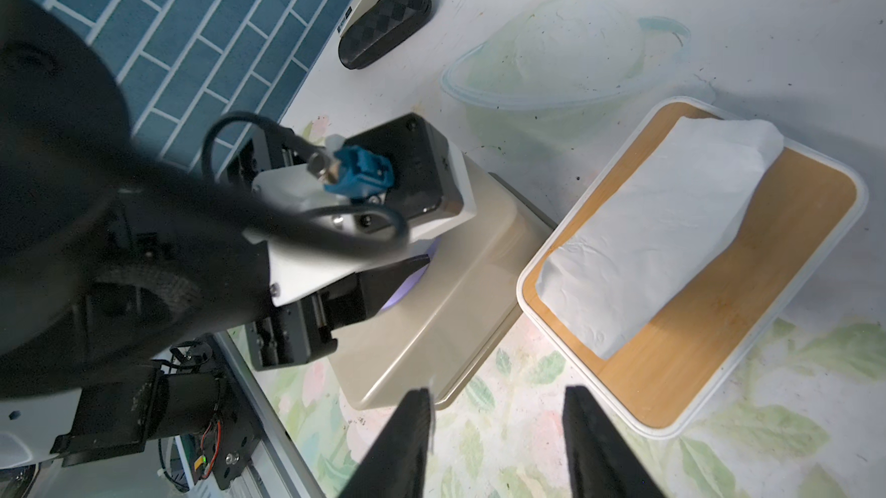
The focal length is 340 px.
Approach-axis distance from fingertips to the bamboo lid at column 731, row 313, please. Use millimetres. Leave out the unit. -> 82
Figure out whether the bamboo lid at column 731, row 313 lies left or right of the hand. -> right
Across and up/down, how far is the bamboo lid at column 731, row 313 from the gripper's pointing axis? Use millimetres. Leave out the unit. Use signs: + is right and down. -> (134, 45)
